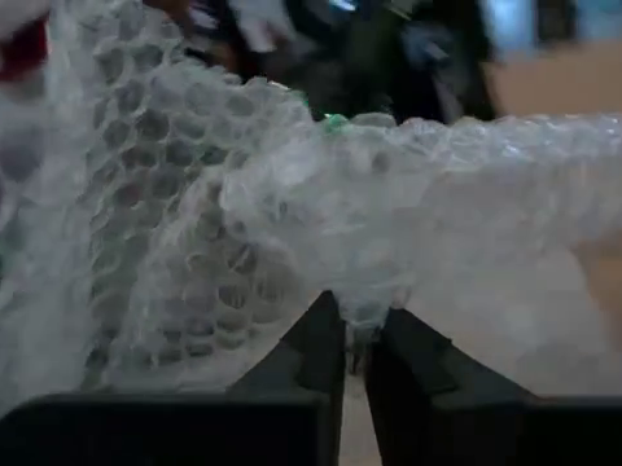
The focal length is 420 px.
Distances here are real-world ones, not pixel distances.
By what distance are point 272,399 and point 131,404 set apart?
0.011 metres

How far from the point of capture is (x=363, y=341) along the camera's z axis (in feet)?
0.284

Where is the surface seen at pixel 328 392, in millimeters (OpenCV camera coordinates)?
(2, 22, 58)

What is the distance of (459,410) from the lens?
1.92 inches

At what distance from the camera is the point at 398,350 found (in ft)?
0.232

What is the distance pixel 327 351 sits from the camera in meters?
0.070

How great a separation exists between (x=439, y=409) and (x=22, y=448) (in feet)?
0.147

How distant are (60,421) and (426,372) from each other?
48 millimetres

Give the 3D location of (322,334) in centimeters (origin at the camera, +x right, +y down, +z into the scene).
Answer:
(0.2, 1.9, 7.6)

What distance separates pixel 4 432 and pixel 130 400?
1.1 cm

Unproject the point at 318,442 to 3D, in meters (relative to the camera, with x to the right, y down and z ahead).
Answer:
(0.001, 0.017, 0.035)

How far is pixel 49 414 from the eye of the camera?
34mm

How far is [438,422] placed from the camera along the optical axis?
53 millimetres

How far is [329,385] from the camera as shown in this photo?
6.1 cm

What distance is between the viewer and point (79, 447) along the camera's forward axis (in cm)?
3.5

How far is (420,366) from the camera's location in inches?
2.55
